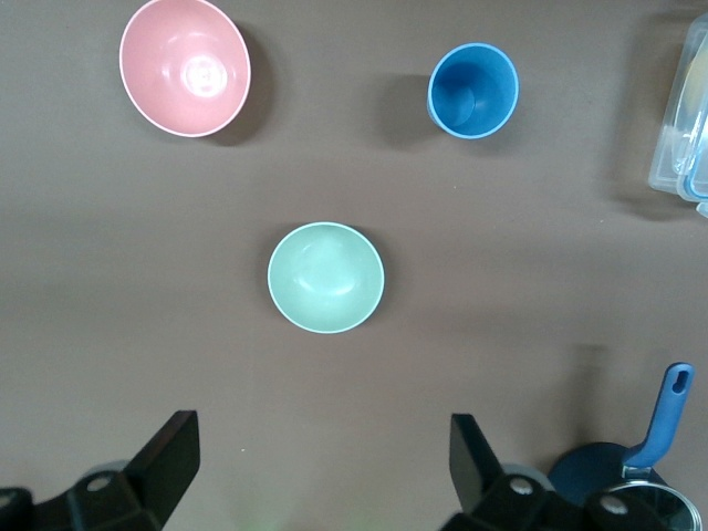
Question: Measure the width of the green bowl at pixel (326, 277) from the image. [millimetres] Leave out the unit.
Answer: 138

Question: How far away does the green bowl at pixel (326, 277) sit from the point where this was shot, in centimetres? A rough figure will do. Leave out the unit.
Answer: 54

